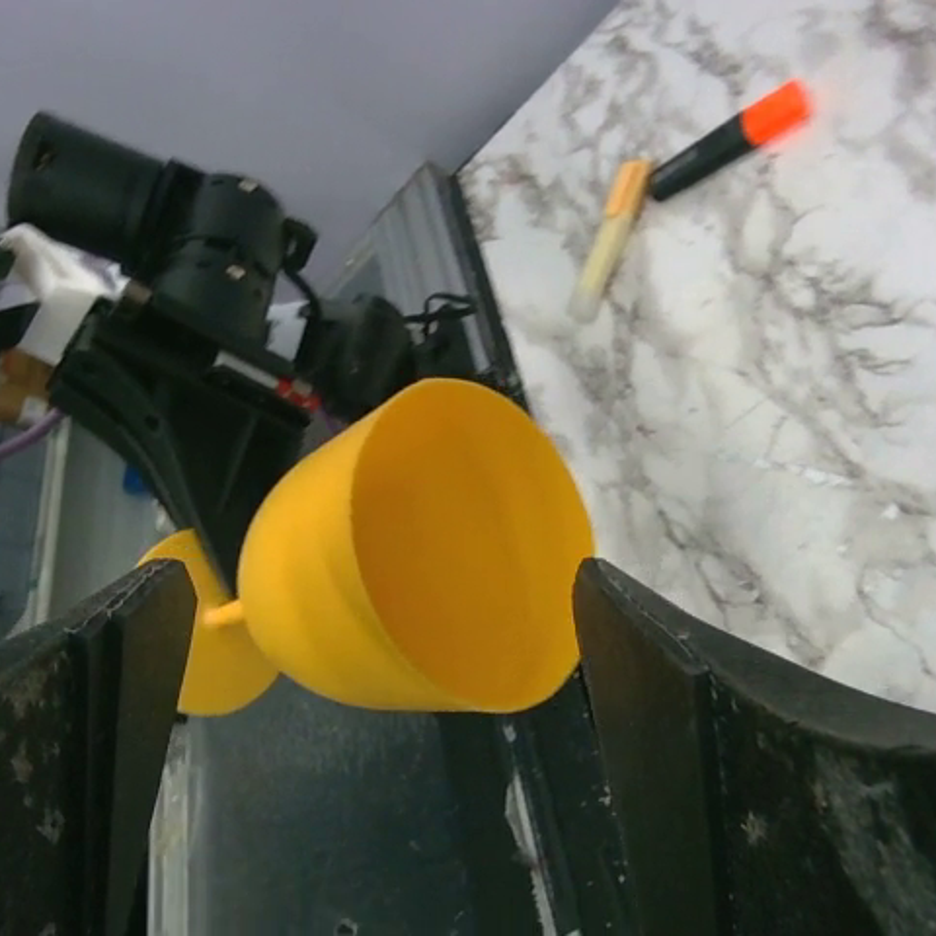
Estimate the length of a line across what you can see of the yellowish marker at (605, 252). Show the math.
Real size ≈ 11.7 cm
Endpoints: (580, 320), (640, 161)
Size in the image = √((640 − 580)² + (320 − 161)²) = 170 px
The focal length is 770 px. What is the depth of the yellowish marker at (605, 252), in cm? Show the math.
Depth = focal length × real size / size in the image = 770 × 11.7 / 170 = 53.0 cm
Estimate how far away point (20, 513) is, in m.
2.17
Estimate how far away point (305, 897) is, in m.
0.61
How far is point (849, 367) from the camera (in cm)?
39.9
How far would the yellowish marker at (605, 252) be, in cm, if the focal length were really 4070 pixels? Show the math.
Depth = focal length × real size / size in the image = 4070 × 11.7 / 170 = 280.1 cm
